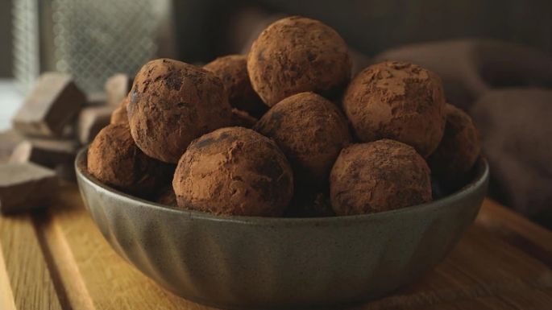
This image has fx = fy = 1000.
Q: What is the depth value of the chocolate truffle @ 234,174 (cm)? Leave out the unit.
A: 32.0
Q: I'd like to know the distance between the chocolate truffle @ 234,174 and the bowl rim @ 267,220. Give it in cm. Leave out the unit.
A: 2.1
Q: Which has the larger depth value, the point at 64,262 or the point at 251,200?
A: point at 64,262
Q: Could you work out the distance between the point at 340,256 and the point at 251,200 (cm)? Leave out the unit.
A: 3.3
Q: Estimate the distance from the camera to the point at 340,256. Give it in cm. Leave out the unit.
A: 31.8
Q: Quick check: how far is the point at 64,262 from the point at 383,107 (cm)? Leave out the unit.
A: 14.3
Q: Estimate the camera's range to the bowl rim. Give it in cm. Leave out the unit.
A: 31.0
